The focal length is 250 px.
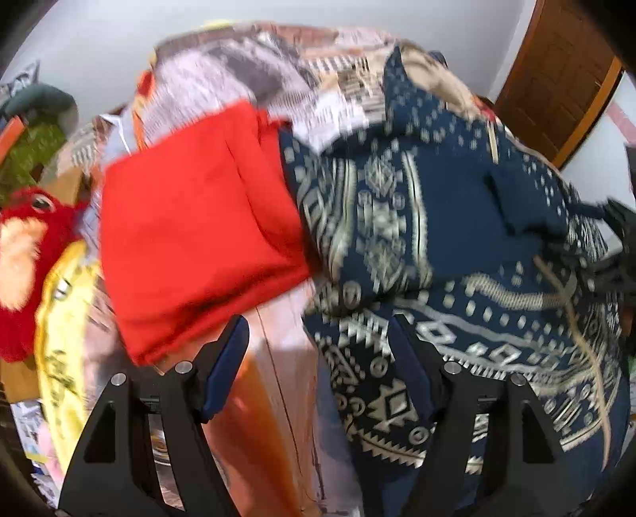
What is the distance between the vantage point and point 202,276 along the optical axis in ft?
0.571

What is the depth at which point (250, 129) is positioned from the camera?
202mm

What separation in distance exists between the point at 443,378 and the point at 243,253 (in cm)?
16.4

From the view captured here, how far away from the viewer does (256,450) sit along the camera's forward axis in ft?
0.430

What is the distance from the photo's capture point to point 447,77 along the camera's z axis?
32.8cm

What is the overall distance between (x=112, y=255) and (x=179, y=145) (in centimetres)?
14.0

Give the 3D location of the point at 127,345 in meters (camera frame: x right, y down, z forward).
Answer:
(-0.172, 0.080, 0.158)

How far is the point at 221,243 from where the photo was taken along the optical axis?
188 mm

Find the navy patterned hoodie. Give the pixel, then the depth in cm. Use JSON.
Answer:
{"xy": [456, 259], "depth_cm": 17.3}

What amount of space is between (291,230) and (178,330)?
12.9 cm

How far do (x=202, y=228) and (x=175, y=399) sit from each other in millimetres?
162

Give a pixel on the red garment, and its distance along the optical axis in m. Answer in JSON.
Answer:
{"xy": [198, 247], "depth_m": 0.184}

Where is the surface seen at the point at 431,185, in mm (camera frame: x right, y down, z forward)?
(107, -67, 208)

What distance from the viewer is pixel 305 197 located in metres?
0.177

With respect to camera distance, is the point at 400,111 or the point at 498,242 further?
the point at 400,111

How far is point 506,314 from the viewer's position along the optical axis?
15.1cm

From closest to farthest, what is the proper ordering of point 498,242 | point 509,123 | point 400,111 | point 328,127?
point 498,242, point 400,111, point 328,127, point 509,123

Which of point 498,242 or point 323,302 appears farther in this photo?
point 498,242

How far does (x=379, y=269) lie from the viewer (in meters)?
0.158
